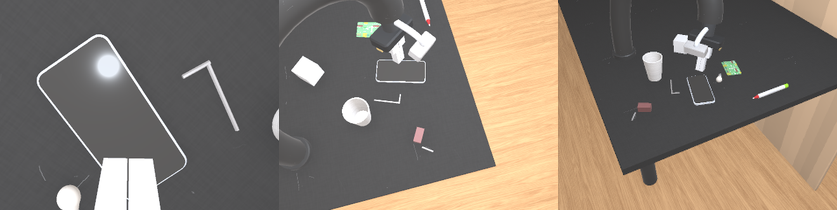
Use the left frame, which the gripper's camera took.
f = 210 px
Per the wrist feed, pointing the jaws at the bulb needs a move down.
Compared with the jaws, the phone is off to the left.
The approach-axis offset between the TCP and the bulb is 5 cm.
For the fingertips to be even with the phone, the arm must advance 8 cm.
The left-right offset of the bulb with respect to the end effector is 5 cm left.
